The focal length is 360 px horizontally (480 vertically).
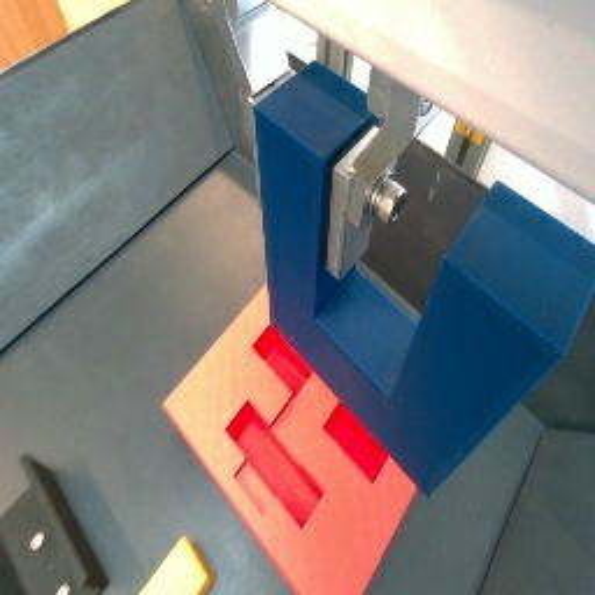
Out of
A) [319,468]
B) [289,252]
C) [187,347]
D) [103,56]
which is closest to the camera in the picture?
[289,252]

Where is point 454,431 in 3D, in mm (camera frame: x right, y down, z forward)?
(55, 34, 120)

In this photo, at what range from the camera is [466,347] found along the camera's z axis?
98mm

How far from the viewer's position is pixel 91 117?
50.0 cm

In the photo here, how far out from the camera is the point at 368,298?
0.531 feet

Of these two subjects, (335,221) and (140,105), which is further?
(140,105)

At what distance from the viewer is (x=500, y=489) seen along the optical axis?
0.39 meters

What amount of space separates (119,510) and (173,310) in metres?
0.19

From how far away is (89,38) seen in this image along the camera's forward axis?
0.49 metres

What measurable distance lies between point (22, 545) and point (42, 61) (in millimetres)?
437

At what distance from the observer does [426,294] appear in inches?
18.64

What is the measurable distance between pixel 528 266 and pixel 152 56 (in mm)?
577

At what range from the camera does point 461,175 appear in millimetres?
370

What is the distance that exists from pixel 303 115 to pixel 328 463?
11.37 inches

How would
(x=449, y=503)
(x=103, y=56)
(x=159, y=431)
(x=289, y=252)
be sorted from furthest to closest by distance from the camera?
(x=103, y=56) > (x=159, y=431) > (x=449, y=503) > (x=289, y=252)

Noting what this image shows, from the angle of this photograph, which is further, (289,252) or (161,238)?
(161,238)

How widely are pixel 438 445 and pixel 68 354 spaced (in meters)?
0.47

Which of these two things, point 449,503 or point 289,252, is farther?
point 449,503

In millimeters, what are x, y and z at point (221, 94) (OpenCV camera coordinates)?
(-108, -240, 568)

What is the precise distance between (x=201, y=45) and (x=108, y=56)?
13.3 cm

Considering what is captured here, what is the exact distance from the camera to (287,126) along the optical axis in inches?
4.41

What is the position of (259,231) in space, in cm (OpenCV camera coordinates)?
(-4.7, -7.4, 54.2)

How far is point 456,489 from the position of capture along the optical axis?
39.2 centimetres
